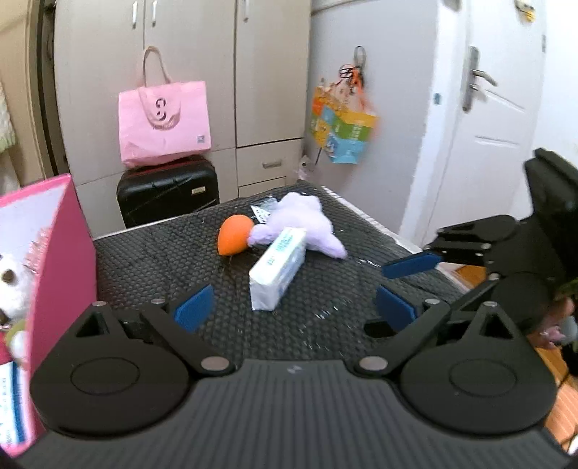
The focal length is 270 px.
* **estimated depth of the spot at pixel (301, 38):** 96.1 cm
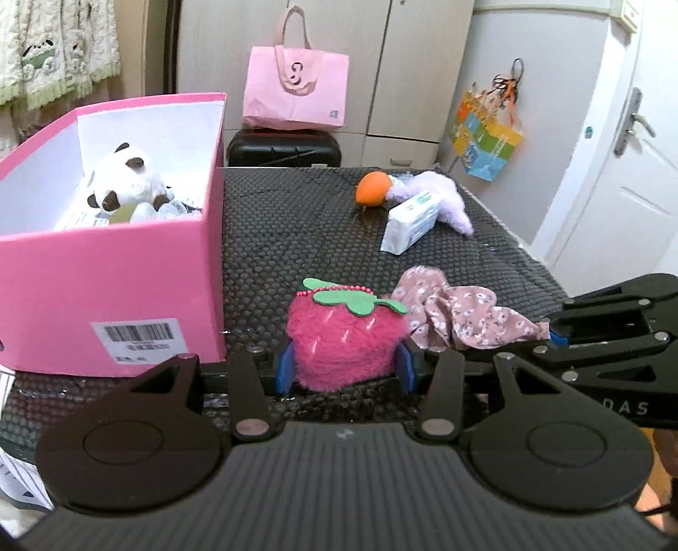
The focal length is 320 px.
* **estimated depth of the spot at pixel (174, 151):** 32.8 cm
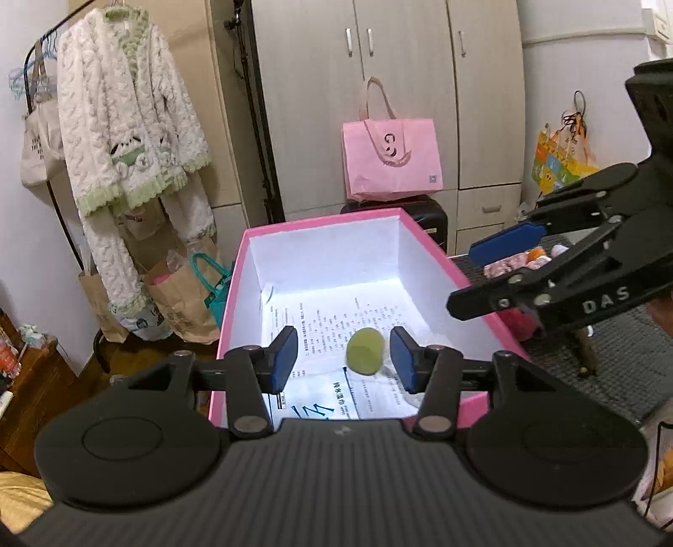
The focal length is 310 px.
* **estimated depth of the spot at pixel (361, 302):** 41.0 cm
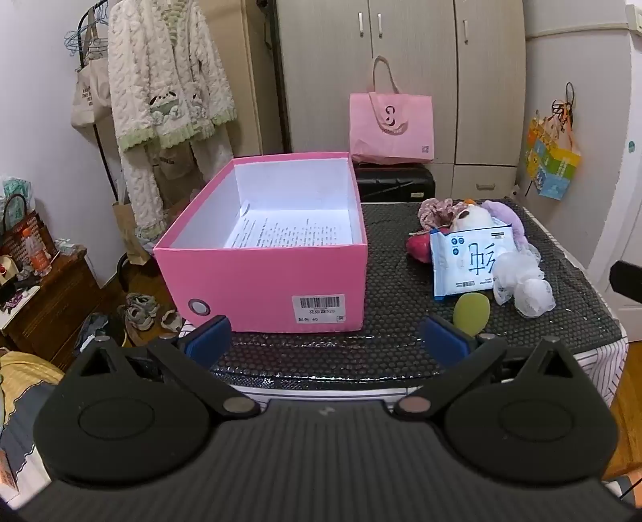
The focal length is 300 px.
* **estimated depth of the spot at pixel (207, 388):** 6.4 cm
